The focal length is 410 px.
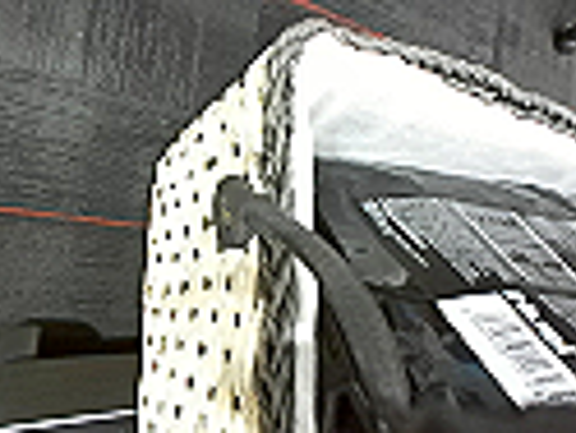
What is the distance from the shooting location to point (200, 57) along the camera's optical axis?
2.198ft

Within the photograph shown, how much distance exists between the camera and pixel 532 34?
1.087 meters

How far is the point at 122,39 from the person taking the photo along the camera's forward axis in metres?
0.612

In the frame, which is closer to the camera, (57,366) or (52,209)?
(57,366)

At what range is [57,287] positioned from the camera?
0.580 meters

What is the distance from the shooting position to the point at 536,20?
1.097m

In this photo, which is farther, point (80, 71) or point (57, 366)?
point (80, 71)

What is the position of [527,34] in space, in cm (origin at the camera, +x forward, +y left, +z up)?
(107.9, -62.4, 47.4)

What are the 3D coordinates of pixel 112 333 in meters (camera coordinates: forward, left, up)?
(0.618, 0.264, -0.177)

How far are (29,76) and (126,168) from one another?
168 mm

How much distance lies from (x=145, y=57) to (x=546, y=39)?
3.487ft

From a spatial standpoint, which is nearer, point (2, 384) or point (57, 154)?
point (2, 384)

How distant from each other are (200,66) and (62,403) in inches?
20.19

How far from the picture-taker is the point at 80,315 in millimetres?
595

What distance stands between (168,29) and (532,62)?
950mm

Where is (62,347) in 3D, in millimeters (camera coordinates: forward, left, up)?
(584, 323, -188)

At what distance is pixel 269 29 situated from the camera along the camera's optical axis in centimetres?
72.7

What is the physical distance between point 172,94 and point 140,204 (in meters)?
0.180

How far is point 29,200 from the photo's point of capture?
560 mm

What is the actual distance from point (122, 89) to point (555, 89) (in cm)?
114.1

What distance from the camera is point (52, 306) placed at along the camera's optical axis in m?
0.577
